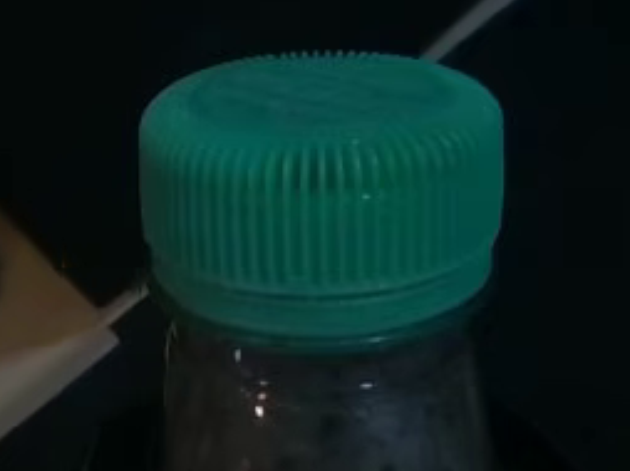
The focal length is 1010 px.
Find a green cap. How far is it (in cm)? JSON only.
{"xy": [323, 192], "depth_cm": 6.8}
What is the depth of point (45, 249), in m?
0.635
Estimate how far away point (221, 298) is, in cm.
7.3
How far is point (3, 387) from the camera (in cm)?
67.8
